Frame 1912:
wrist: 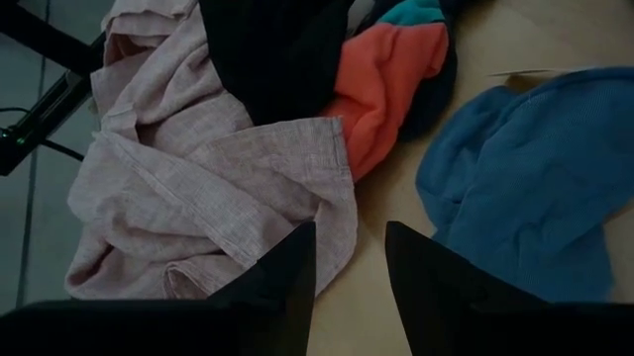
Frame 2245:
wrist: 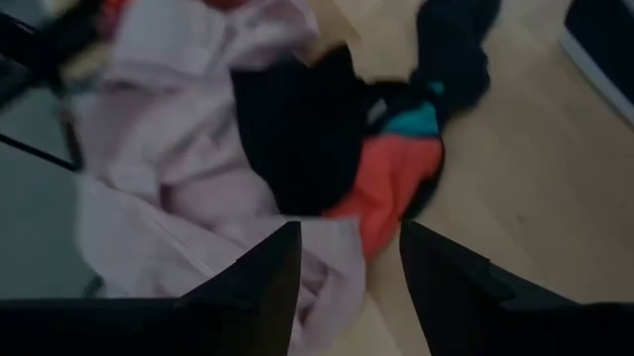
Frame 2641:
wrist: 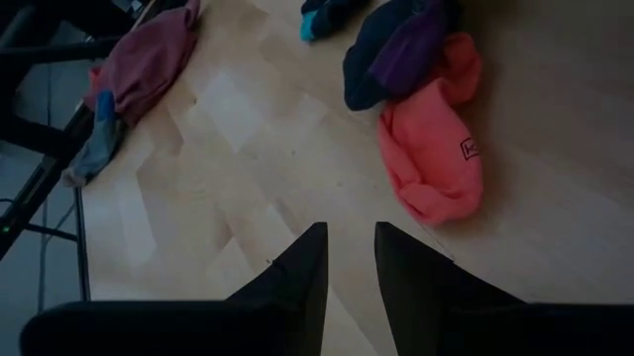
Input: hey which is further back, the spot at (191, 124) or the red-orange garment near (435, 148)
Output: spot at (191, 124)
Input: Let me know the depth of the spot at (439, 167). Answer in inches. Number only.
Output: 6.5
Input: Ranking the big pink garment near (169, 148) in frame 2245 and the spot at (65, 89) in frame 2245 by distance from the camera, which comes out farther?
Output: spot at (65, 89) in frame 2245
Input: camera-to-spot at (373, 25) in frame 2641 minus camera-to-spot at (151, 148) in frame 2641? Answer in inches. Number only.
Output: -8.1
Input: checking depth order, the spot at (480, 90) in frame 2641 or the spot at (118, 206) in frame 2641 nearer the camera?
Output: spot at (480, 90) in frame 2641
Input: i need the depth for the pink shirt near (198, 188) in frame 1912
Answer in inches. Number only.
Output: 8.5
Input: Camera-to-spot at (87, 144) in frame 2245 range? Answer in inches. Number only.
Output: 12.4
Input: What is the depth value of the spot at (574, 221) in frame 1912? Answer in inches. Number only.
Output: 5.9
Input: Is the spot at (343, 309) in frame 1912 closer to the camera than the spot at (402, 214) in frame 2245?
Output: yes
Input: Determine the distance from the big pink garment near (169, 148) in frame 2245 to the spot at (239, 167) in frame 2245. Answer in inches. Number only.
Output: 2.4
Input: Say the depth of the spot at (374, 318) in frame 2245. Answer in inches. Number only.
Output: 11.0
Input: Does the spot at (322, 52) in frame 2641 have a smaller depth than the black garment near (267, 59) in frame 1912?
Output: no
